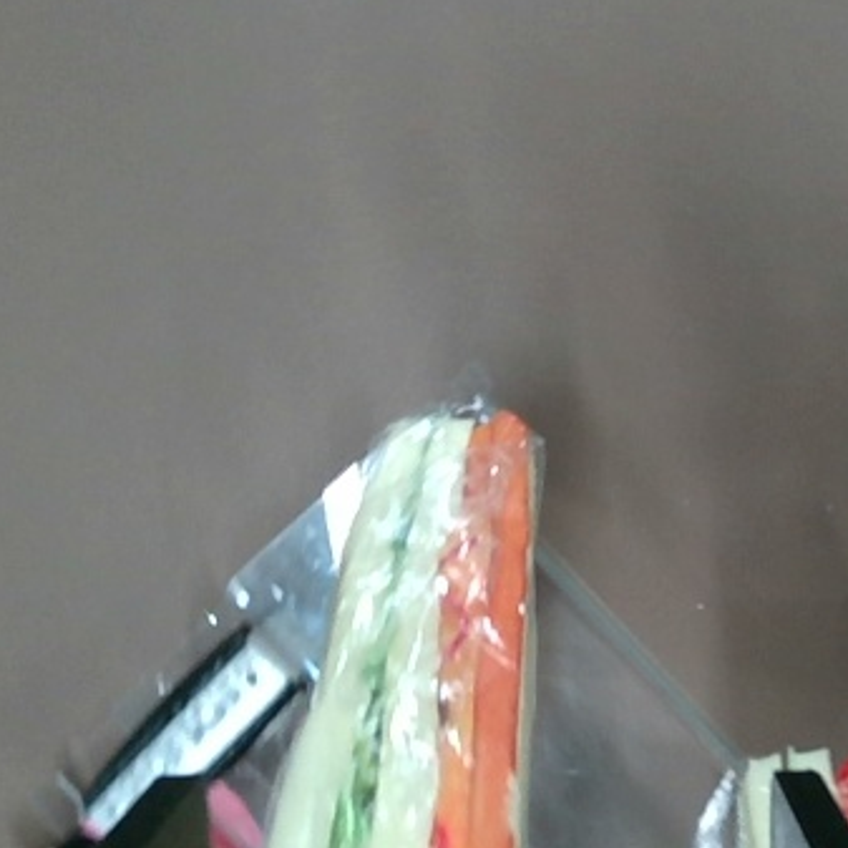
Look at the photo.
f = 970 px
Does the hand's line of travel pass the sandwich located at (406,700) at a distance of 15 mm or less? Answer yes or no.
No.

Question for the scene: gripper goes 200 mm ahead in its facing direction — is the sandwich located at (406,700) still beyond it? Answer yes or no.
No.

